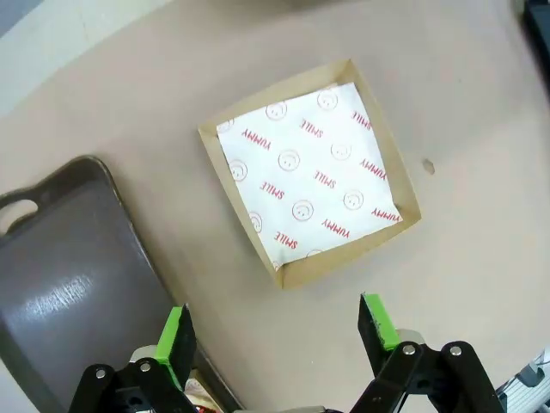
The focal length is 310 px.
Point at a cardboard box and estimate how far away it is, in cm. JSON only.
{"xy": [301, 271], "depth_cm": 25.2}
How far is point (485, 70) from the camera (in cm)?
24.9
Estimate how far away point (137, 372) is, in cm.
8.4
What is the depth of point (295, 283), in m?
0.24
